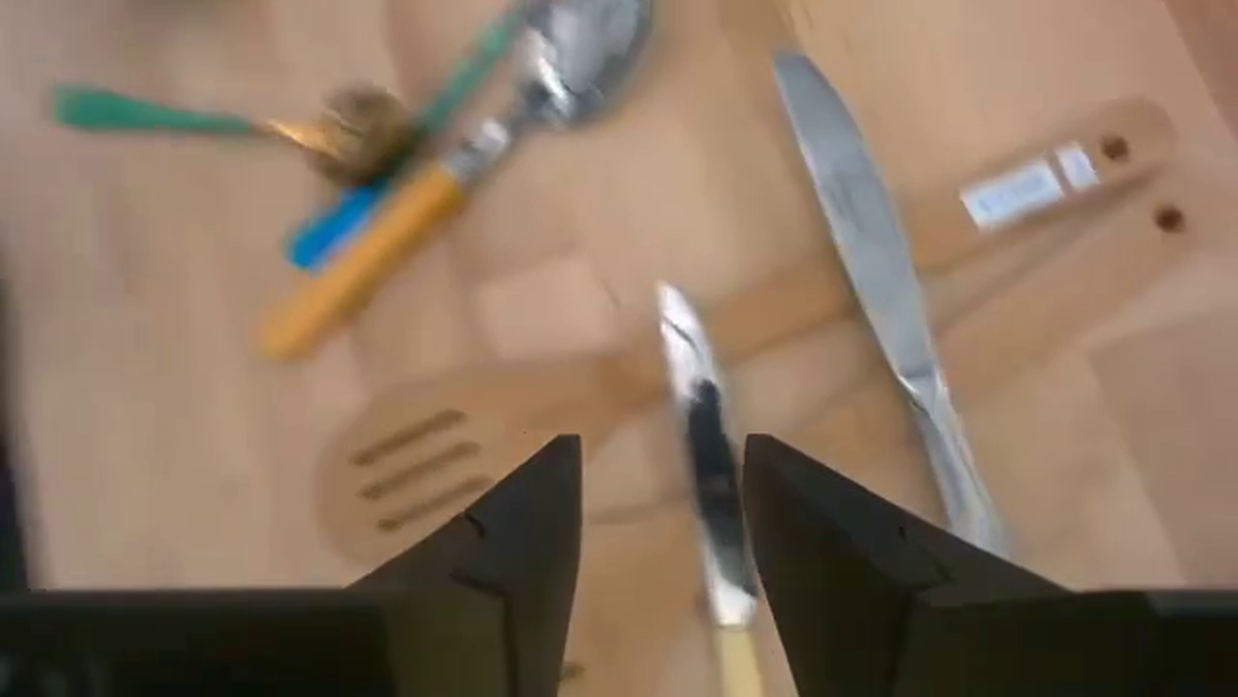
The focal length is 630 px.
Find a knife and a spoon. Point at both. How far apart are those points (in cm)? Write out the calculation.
Knife: at (865, 225), depth ≈ 19.2 cm
Spoon: at (587, 35), depth ≈ 20.8 cm
Difference across the image ≈ 10.9 cm
Depth difference = 20.8 − 19.2 = 1.6 cm
Total distance = √(difference across the image² + depth difference²) = √(10.9² + 1.6²) = 11.0 cm
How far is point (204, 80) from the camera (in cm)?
25.5
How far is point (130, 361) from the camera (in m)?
0.246
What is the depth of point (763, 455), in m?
0.097
